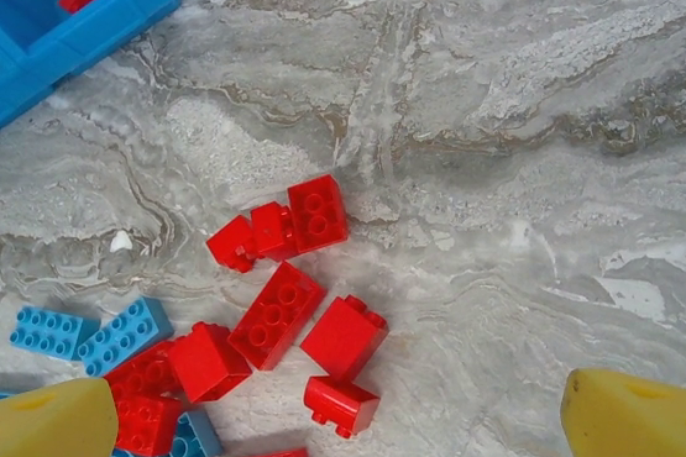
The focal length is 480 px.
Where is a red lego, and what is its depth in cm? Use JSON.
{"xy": [272, 324], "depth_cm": 30.6}
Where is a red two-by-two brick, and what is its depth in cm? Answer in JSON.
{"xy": [209, 367], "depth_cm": 29.9}
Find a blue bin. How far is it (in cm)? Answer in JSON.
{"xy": [8, 43], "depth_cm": 40.0}
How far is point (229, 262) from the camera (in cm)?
32.7
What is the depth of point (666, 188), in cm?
27.7
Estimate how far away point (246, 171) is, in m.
0.37
